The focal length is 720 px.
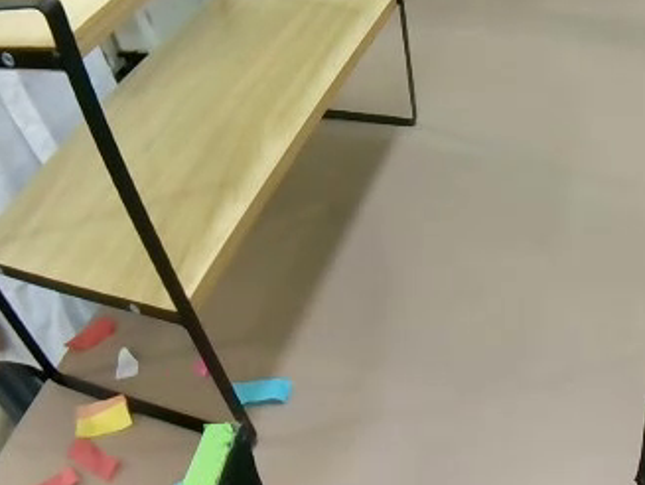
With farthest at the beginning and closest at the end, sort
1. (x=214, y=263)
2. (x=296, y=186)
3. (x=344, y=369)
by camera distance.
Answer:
(x=296, y=186) → (x=344, y=369) → (x=214, y=263)

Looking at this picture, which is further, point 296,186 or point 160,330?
point 296,186

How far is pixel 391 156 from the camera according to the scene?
733 mm

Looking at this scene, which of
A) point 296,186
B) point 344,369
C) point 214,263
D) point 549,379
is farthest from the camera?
point 296,186

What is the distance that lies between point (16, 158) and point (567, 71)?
63.4 centimetres

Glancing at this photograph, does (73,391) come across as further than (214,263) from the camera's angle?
Yes

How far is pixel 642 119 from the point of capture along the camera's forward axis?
2.308 feet

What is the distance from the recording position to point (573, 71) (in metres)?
0.781

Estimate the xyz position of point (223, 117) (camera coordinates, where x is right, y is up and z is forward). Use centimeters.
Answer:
(-7.8, 9.6, 54.8)

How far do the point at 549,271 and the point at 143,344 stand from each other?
359 millimetres

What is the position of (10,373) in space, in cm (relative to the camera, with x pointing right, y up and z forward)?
(-58.7, -24.6, 124.6)

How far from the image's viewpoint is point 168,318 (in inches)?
16.71

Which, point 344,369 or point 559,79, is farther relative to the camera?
point 559,79

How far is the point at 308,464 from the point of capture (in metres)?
0.506

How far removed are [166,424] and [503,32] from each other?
0.632 m

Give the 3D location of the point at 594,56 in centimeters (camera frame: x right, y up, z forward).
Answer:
(32.5, 22.4, 79.7)

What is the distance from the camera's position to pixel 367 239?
656 millimetres

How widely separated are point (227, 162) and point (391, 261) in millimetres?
195

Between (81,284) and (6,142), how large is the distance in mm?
364

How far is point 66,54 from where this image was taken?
0.296 metres

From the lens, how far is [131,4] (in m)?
0.331

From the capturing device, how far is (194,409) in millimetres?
560

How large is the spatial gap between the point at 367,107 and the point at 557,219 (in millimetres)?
273
